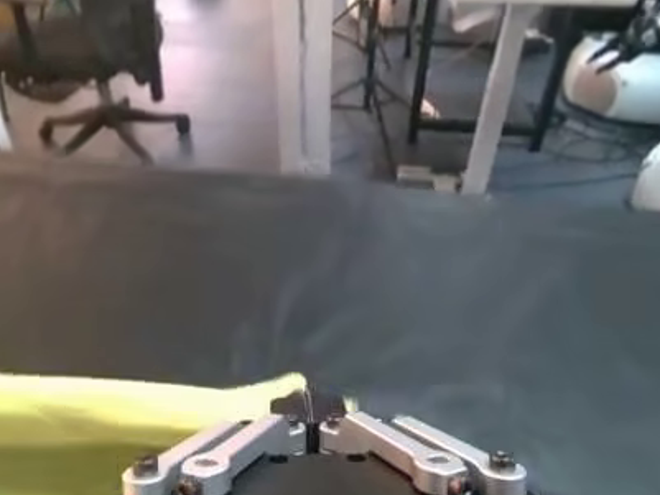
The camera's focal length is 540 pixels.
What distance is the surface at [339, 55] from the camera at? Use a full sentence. The surface at [339, 55] sits 3.17m from the camera.
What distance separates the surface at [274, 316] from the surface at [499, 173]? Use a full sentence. The 3D distance between the surface at [274, 316] and the surface at [499, 173] comes to 1.89m.
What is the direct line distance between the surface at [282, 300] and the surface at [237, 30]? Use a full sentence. A string stretched from the surface at [282, 300] to the surface at [237, 30] would measure 3.45m.
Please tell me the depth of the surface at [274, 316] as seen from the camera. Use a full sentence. The camera depth at the surface at [274, 316] is 0.39m.
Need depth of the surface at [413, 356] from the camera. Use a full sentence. The estimated depth of the surface at [413, 356] from the camera is 0.37m.
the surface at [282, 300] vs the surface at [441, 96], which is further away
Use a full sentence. Of the surface at [282, 300] and the surface at [441, 96], the camera is farther from the surface at [441, 96].
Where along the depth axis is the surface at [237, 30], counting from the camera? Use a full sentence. The distance between the camera and the surface at [237, 30] comes out to 3.49m.
